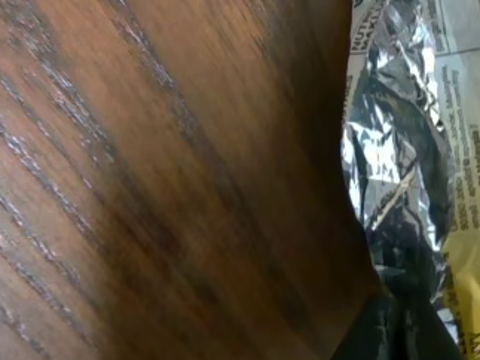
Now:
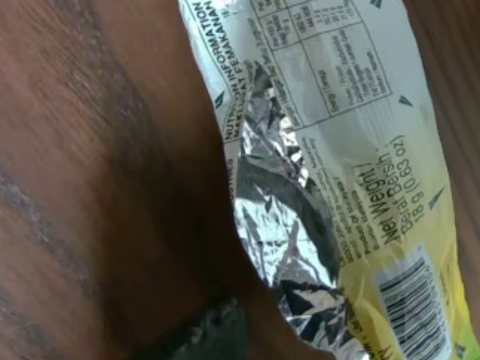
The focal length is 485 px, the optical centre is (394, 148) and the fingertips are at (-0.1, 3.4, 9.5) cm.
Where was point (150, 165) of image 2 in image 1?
[303, 59]
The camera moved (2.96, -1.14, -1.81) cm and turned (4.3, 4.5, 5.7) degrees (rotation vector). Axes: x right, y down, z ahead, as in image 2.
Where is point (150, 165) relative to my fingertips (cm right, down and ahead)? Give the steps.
Same point in image 1: (303, 59)
Lens distortion: small
With the camera's turn undone = (303, 59) rotated by (-4.3, -4.5, -5.7) degrees = (257, 106)
Shift in x = 257 - 150 = 107 px
Pixels from centre = 257 - 394 = -137 px
Depth = (focal length · move right - pixels from centre · move ahead) / shift = (485 · 2.96 - (-137) · (-1.81)) / 107 = (1435.6 - 247.97) / 107 = 1187.63 / 107 = 11.1 cm
Right of the camera = (x - centre x) · depth / focal length = (150 - 394) · 11.1 / 485 = -5.6 cm
Down from the camera = (y - centre y) · depth / focal length = (165 - 148) · 11.1 / 485 = 0.4 cm
Offset = (right, down, depth) - fingertips = (-5.6, 0.4, 11.1) - (-0.1, 3.4, 9.5) = (-5.5, -3.0, 1.6) cm
Between the fingers? no
